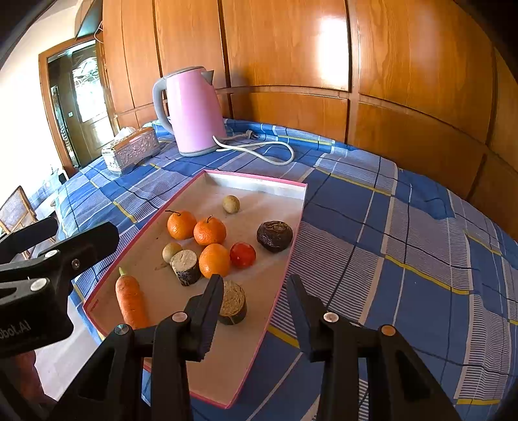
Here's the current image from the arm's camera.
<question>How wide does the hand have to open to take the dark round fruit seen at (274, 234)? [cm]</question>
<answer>4.2</answer>
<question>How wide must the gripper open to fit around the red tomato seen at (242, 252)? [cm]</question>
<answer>2.8</answer>
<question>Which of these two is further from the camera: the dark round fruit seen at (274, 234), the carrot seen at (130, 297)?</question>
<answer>dark round fruit</answer>
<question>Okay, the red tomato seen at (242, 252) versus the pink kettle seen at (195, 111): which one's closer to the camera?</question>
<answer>red tomato</answer>
